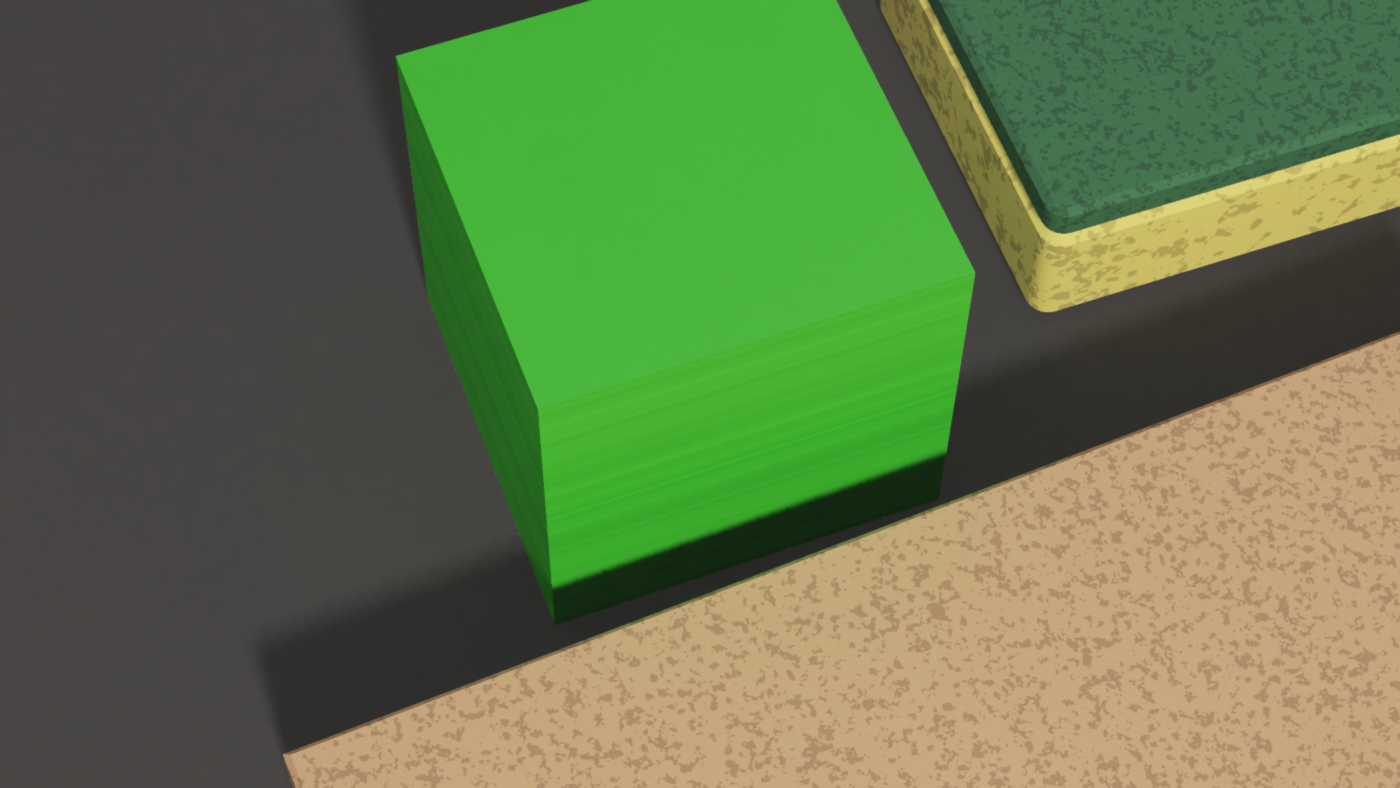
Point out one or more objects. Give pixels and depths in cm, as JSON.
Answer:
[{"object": "block", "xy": [684, 284], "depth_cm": 34.4}]

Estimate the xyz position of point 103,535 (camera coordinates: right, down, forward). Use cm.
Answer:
(-8.1, 1.9, 38.8)

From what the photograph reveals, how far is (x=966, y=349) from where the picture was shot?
15.94 inches

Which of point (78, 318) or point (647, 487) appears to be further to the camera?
point (78, 318)

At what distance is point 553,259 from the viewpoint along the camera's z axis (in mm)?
345

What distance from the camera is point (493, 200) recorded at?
350mm

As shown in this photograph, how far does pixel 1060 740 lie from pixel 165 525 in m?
0.126

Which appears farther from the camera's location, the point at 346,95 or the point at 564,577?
the point at 346,95

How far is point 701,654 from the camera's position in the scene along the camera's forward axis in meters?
0.353

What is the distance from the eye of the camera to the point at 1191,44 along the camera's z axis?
1.314ft

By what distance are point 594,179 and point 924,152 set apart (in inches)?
3.37

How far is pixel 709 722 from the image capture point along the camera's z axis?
13.72 inches

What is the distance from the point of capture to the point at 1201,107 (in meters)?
0.395

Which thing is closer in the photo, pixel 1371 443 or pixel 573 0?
pixel 1371 443

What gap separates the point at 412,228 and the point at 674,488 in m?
0.075

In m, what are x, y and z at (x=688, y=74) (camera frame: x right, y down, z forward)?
(-0.001, -0.040, 0.360)

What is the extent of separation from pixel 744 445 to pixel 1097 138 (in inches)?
2.82

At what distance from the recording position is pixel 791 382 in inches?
13.80
